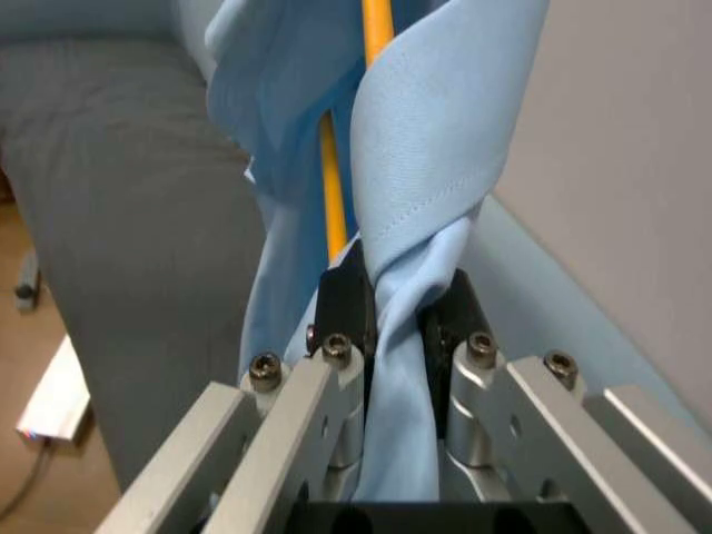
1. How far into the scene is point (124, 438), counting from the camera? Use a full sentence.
Seen from the camera, point (124, 438) lies at a depth of 0.638 m.
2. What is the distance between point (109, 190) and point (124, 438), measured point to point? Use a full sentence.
Measured point to point, point (109, 190) and point (124, 438) are 0.499 m apart.
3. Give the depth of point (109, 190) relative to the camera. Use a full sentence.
The distance from the camera to point (109, 190) comes out to 0.897 m.
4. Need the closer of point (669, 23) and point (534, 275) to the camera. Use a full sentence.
Comparing how far point (669, 23) and point (534, 275) are from the camera, the nearer is point (669, 23).
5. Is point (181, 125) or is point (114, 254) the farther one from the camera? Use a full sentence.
Of point (181, 125) and point (114, 254), the one farther from the camera is point (181, 125).
